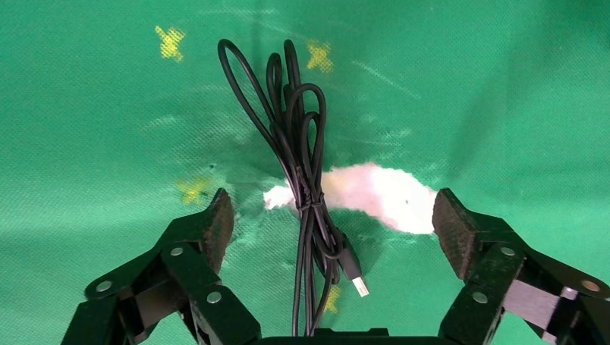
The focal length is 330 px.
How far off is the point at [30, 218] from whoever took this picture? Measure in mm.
151 mm
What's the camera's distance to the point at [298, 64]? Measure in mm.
150 mm
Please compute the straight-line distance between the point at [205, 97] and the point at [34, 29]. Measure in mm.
73 mm
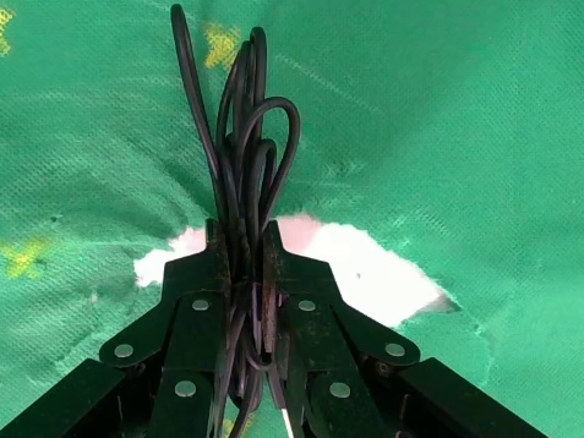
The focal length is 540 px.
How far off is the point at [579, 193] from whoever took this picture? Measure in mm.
194 mm
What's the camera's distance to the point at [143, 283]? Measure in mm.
159 mm
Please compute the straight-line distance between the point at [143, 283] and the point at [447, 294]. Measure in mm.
100 mm
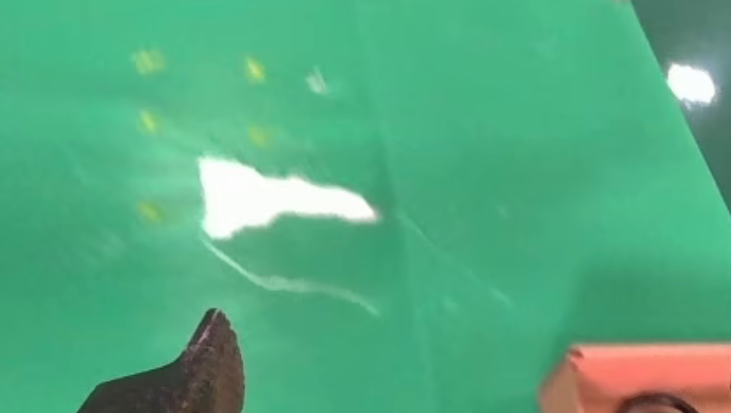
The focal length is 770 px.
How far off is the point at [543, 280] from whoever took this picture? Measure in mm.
446 mm
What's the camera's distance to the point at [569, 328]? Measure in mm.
427 mm
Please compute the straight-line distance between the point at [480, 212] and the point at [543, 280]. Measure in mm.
59 mm
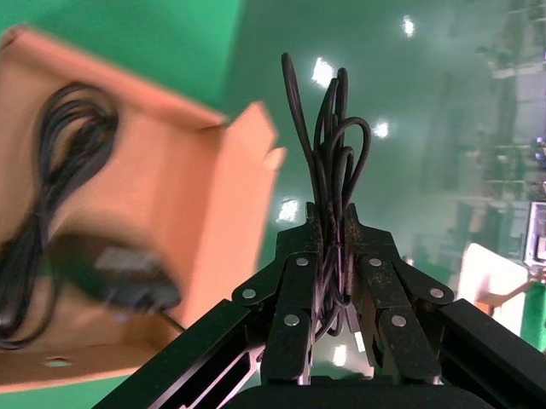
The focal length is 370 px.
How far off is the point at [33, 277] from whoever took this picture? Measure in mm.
312 mm
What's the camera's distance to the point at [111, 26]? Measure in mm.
336 mm
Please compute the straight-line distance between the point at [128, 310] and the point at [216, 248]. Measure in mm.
106 mm
